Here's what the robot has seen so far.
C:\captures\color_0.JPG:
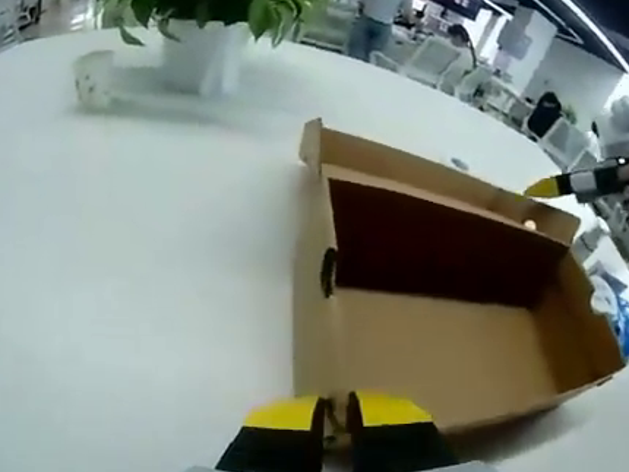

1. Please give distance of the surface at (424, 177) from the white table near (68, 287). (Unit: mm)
Best guess: 394 mm.
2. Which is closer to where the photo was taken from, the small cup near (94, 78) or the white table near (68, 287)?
The white table is closer.
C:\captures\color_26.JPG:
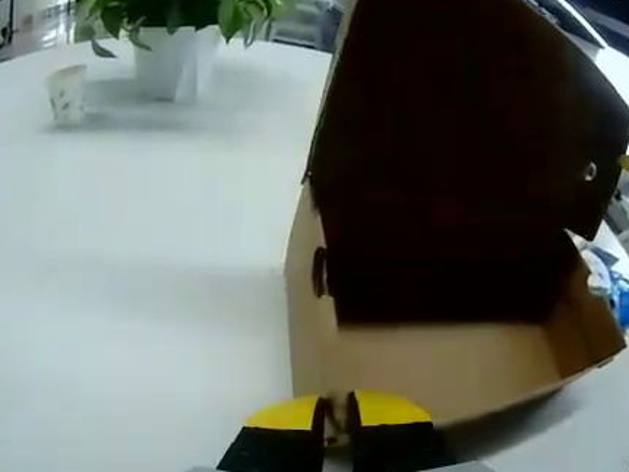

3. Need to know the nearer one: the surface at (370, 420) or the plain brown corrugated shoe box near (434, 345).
That would be the surface at (370, 420).
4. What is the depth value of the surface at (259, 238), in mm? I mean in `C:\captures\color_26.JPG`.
Estimated at 272 mm.
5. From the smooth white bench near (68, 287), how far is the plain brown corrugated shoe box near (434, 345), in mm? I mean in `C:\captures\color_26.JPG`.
The distance is about 301 mm.
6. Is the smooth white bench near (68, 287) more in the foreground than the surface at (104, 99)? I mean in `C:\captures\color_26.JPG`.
Yes
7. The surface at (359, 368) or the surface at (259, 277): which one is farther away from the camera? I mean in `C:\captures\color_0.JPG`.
It's the surface at (259, 277).
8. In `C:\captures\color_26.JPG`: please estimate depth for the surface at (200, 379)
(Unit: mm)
Roughly 177 mm.
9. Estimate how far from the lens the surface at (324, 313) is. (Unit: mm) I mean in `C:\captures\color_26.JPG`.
The camera is 131 mm from the surface at (324, 313).
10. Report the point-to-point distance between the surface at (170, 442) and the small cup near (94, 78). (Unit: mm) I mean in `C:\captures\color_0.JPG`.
Just about 462 mm.
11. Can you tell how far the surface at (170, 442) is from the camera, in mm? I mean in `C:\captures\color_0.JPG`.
142 mm from the camera.
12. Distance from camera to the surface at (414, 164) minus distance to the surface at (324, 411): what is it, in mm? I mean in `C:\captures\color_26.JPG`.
The gap is 95 mm.
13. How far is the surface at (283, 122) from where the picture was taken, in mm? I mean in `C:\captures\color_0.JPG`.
433 mm, roughly.
